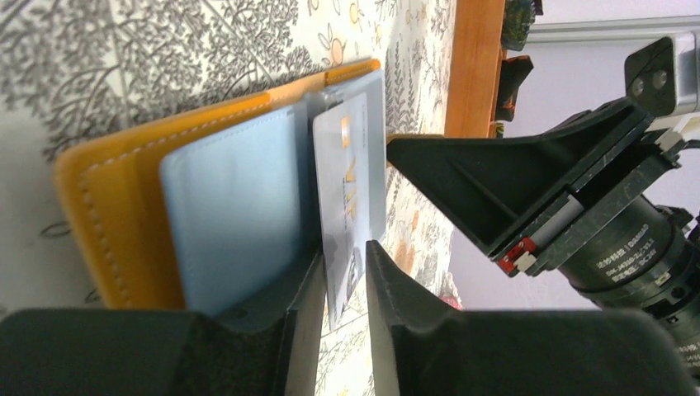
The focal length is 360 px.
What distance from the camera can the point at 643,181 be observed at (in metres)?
0.159

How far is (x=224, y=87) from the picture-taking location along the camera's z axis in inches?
3.68

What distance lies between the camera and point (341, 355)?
0.663 feet

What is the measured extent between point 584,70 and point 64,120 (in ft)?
2.640

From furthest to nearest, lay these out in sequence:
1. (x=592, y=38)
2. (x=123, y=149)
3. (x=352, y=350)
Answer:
(x=592, y=38) > (x=352, y=350) > (x=123, y=149)

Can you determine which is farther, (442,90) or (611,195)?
(442,90)

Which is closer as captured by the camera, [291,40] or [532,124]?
[291,40]

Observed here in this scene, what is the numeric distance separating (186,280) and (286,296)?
24mm

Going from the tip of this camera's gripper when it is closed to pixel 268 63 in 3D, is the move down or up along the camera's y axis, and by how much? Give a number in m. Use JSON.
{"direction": "up", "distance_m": 0.061}

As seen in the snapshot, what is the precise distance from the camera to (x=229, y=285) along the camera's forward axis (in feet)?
0.289

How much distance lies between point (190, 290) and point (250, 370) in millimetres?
31

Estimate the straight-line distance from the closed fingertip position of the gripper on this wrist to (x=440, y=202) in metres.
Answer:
0.071

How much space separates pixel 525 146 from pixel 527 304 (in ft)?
1.788

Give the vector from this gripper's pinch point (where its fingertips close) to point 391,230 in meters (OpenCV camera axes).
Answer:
(0.032, 0.003, 0.115)

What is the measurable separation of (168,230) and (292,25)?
7.9 centimetres

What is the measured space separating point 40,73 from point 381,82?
0.470ft

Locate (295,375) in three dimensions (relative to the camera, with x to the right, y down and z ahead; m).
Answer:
(-0.013, 0.040, 0.080)

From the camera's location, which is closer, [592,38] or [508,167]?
[508,167]

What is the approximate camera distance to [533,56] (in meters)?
0.697

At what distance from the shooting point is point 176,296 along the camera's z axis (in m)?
0.080

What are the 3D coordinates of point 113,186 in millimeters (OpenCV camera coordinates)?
(-43, -3, 63)

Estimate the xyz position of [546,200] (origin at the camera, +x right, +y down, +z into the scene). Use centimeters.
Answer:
(9.6, -0.1, 17.4)

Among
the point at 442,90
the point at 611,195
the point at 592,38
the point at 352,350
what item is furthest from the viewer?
the point at 592,38

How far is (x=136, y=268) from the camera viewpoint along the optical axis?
2.72 inches

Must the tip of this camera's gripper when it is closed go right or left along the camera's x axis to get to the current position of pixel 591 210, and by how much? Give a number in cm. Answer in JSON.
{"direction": "right", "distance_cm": 11.4}

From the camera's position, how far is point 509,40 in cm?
38.6

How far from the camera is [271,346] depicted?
56 millimetres
